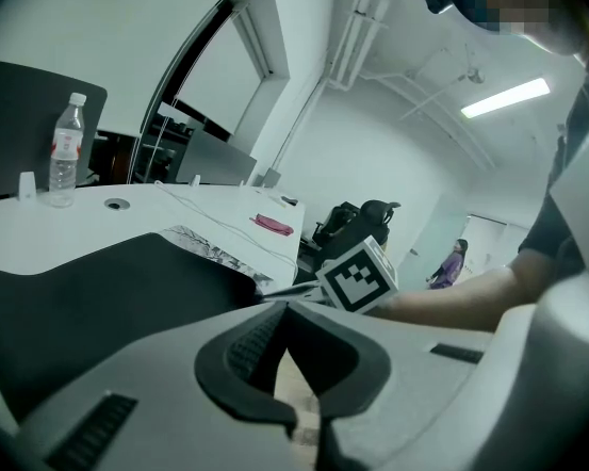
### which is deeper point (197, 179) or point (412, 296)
Point (197, 179)

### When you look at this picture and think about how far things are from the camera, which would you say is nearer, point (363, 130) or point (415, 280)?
Point (363, 130)

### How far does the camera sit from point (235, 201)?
Around 2.6 feet

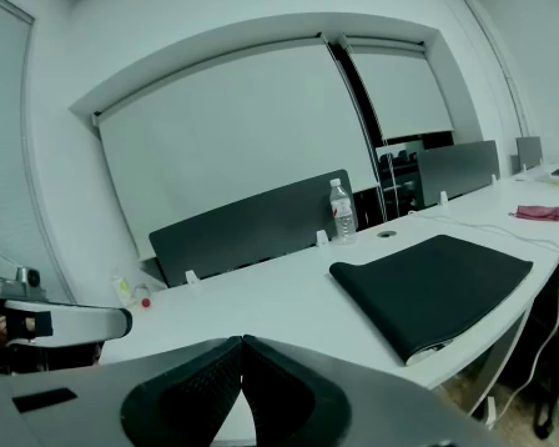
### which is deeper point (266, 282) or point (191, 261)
Point (191, 261)

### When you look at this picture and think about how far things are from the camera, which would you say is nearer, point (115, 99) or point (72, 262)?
Point (72, 262)

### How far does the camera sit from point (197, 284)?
Around 2.1 feet

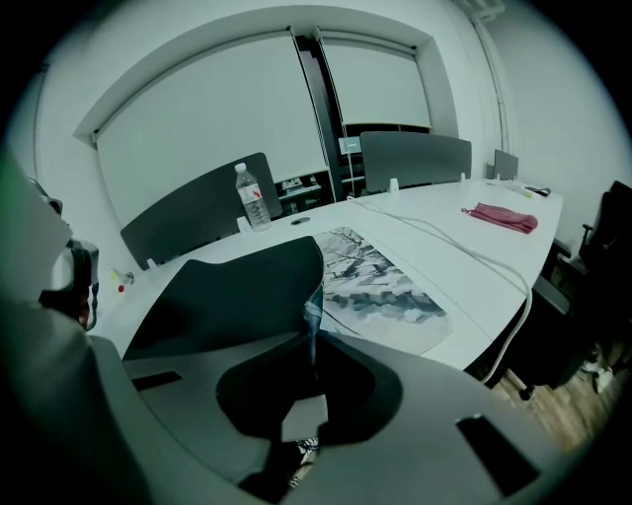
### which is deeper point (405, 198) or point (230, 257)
Point (405, 198)

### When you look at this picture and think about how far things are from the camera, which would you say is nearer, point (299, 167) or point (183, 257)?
Point (183, 257)

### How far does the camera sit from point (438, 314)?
Around 0.4 feet

